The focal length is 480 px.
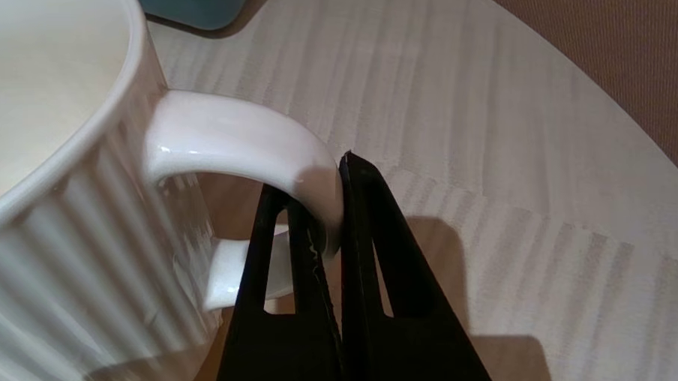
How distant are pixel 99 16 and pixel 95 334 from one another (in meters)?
0.069

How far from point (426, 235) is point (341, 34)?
9.7 centimetres

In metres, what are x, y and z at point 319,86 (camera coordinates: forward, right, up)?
(0.201, -0.009, 0.043)

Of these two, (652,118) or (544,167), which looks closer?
(544,167)

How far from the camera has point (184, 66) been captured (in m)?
0.199

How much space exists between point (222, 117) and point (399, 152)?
111 millimetres

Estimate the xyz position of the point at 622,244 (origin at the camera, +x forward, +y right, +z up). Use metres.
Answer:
(0.185, 0.102, -0.019)

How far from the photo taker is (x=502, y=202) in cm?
18.6

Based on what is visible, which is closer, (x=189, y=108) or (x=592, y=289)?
(x=189, y=108)

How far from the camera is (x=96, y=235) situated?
7.9cm

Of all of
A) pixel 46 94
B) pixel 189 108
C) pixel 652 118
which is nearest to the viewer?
pixel 189 108

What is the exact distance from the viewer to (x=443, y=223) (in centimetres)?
18.1

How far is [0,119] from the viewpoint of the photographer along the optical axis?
0.415ft

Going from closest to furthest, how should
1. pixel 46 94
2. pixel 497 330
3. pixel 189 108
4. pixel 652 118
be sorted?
pixel 189 108
pixel 46 94
pixel 497 330
pixel 652 118

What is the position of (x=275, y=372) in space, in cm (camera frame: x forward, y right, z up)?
(7.3, -1.0, -2.8)

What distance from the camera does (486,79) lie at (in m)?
0.210

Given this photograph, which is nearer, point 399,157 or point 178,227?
point 178,227

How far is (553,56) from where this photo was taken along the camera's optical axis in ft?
0.720

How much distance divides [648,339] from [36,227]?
18.6 centimetres

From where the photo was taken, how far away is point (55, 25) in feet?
0.362

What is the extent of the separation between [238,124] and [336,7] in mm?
149

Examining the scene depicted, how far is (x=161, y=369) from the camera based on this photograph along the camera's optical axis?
0.120 metres

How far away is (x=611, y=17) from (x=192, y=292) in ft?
0.876
